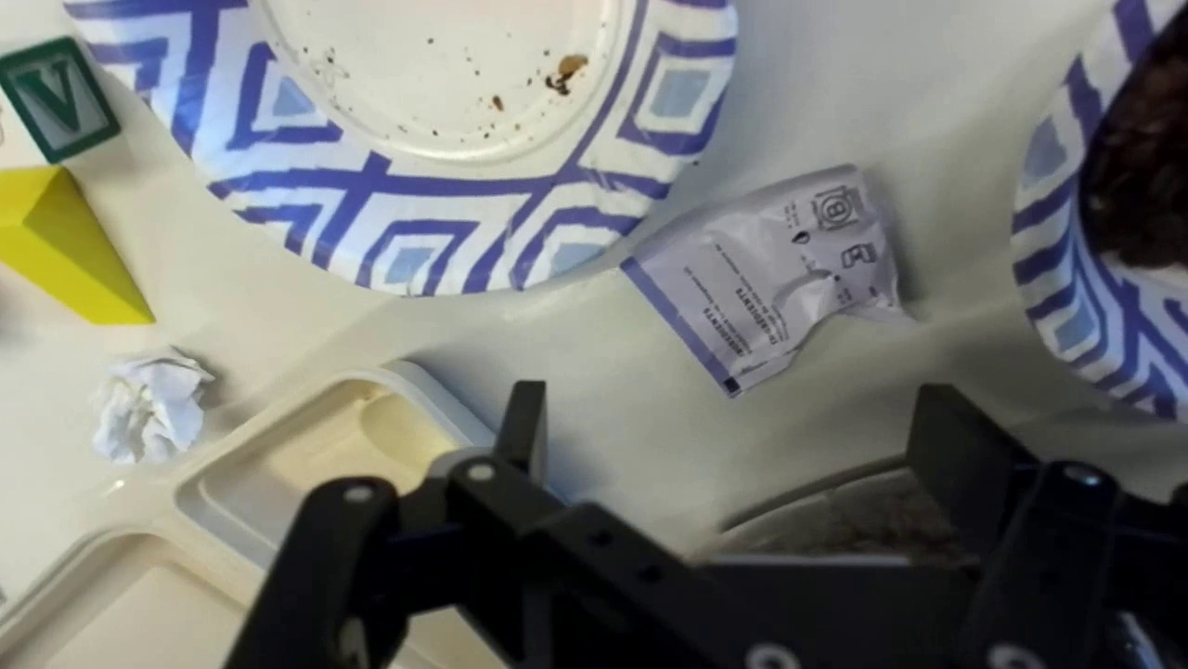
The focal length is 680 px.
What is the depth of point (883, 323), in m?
0.219
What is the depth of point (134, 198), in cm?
23.2
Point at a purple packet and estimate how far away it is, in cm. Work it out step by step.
Pixel: (780, 264)
Endpoints: (671, 326), (883, 221)
Apparent span = √((883 - 671)² + (326 - 221)²) = 237 px
Actual span ≈ 7.4 cm
Distance = focal length · actual span / apparent span = 680 · 7.4 / 237 = 21.2 cm
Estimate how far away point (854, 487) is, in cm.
23.6
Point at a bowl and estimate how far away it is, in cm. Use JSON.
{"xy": [1049, 269], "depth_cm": 16.5}
